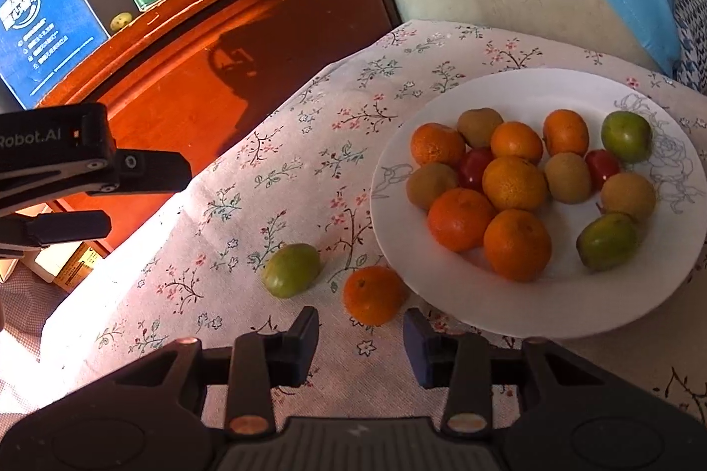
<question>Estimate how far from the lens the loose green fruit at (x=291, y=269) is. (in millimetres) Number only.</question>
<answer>202</answer>
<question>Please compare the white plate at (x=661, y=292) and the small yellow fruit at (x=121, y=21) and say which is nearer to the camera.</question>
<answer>white plate</answer>
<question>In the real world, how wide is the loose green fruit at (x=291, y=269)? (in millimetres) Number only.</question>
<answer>36</answer>
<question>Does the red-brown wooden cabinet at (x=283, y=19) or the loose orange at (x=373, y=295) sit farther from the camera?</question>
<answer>red-brown wooden cabinet</answer>
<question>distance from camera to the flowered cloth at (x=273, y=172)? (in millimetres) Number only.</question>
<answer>306</answer>
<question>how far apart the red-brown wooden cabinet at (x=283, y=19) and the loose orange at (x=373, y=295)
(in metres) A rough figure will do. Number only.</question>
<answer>0.31</answer>
